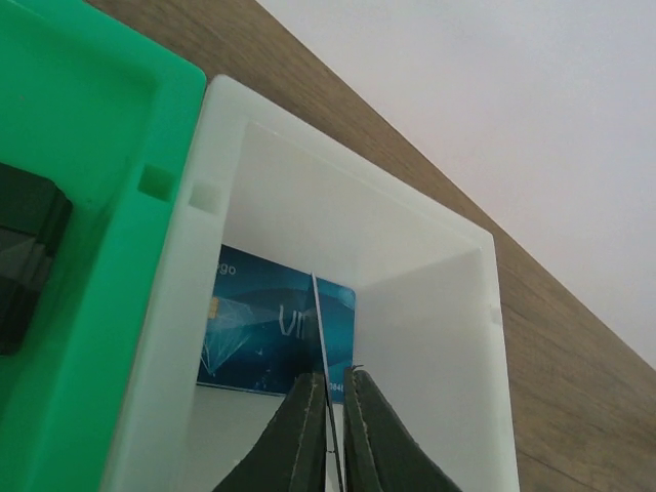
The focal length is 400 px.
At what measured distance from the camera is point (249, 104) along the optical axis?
0.332 feet

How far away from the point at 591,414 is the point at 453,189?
0.763ft

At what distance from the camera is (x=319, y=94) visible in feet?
0.810

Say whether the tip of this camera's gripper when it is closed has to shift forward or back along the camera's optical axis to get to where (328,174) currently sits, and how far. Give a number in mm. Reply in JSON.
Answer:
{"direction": "forward", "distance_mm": 23}

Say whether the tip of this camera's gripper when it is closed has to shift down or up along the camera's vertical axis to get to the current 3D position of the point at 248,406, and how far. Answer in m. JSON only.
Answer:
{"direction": "down", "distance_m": 0.026}

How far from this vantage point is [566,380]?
0.334 meters

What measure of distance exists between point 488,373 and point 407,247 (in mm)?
55

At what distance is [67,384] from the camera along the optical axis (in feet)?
0.204

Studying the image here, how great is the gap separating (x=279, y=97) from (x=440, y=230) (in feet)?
0.427

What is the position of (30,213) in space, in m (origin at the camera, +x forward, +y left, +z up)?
(0.118, 0.090, 0.011)

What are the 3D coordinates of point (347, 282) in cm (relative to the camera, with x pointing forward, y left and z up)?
(19.4, -0.8, -1.6)

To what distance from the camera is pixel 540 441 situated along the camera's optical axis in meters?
0.282

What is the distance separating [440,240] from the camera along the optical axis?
151 millimetres

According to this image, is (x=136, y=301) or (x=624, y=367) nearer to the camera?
(x=136, y=301)

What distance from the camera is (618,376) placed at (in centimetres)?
40.5

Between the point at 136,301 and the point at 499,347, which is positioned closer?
the point at 136,301

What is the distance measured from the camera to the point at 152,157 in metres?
0.083

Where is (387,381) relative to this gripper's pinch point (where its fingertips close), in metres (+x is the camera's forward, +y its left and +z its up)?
(0.084, -0.024, -0.024)

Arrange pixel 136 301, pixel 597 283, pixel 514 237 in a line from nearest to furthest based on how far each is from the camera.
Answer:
pixel 136 301
pixel 514 237
pixel 597 283

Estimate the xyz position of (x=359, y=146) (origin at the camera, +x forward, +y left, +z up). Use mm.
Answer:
(256, -17, 66)

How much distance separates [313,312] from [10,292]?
0.347 ft

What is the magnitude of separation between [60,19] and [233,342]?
111 millimetres

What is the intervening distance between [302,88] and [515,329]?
9.17 inches

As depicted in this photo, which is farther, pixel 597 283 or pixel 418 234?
pixel 597 283

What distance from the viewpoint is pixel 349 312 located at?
0.195 meters

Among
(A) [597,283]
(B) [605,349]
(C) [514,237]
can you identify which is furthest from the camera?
(B) [605,349]

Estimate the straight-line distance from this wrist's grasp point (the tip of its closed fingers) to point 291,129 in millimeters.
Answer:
69
